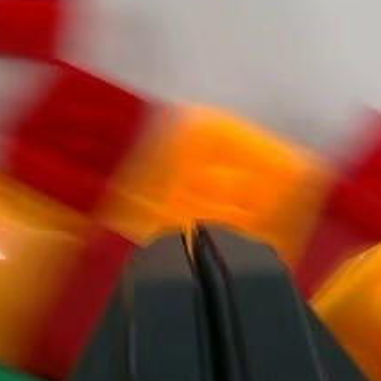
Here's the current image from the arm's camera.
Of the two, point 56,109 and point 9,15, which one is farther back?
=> point 9,15
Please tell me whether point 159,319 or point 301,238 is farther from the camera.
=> point 301,238
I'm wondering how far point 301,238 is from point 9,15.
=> approx. 10.9 cm
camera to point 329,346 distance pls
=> approx. 7.0 cm
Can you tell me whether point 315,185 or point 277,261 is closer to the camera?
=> point 277,261
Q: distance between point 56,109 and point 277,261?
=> approx. 10.5 cm
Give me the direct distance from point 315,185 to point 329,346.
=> approx. 10.5 cm
